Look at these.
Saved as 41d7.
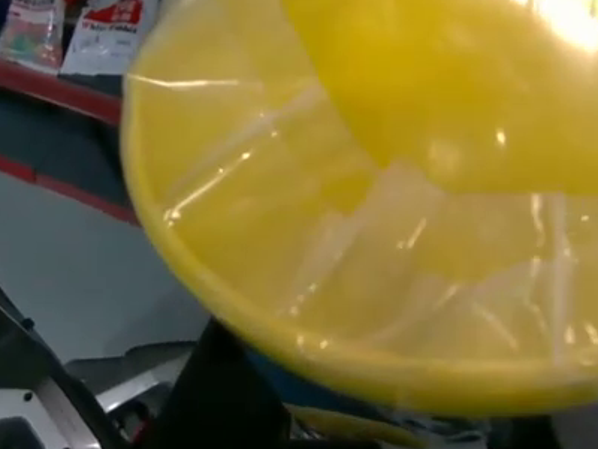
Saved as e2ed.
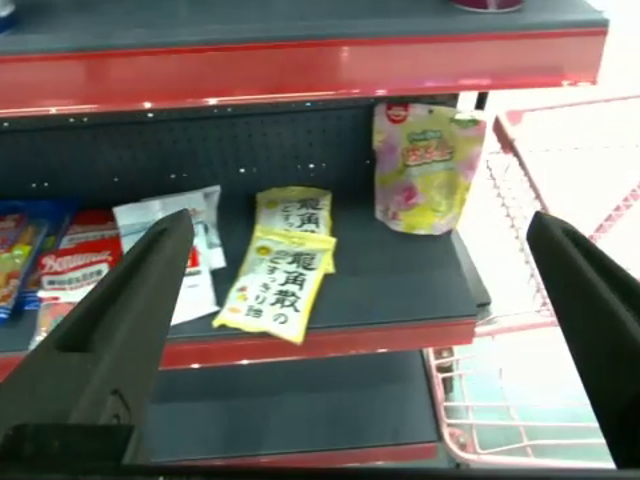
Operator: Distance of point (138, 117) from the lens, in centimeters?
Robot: 68.8 centimeters
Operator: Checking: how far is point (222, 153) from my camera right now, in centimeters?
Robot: 74.3 centimeters
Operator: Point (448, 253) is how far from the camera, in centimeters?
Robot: 70.7 centimeters
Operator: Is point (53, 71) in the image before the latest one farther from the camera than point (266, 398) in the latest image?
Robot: No
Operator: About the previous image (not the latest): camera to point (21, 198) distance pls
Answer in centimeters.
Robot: 129.3 centimeters
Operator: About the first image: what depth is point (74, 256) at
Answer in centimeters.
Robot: 121.3 centimeters
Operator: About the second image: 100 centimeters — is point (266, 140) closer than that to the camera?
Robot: Yes
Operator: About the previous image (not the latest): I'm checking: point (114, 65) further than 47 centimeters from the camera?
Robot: Yes
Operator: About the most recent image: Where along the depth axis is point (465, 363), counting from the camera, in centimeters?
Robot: 110.0 centimeters
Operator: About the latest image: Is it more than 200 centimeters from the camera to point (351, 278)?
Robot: No
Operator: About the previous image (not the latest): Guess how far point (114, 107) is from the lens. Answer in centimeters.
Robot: 72.8 centimeters
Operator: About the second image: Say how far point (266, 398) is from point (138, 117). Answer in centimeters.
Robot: 62.0 centimeters
